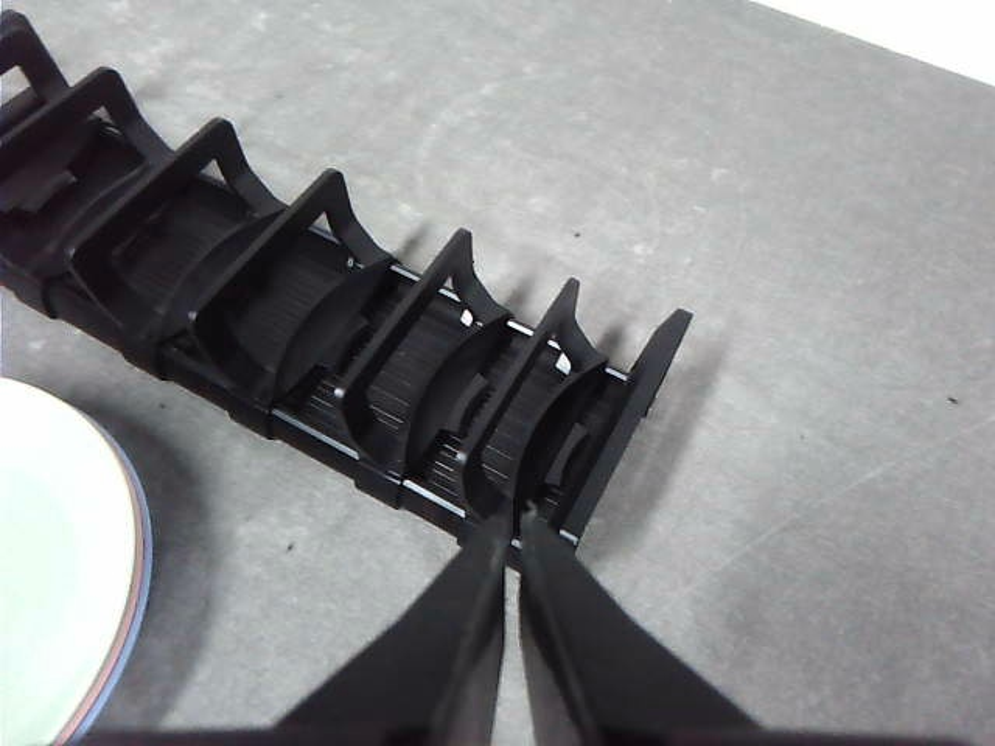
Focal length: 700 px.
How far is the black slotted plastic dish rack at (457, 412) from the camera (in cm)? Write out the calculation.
Physical size ≈ 12.7 cm
Opposite edges: (234, 417), (341, 178)
Size in pixels = √((341 - 234)² + (417 - 178)²) = 262 px
Distance = focal length · physical size / size in pixels = 700 · 12.7 / 262 = 33.9 cm
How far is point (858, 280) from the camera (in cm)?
41.7
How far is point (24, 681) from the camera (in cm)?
28.4
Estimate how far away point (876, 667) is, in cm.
30.6
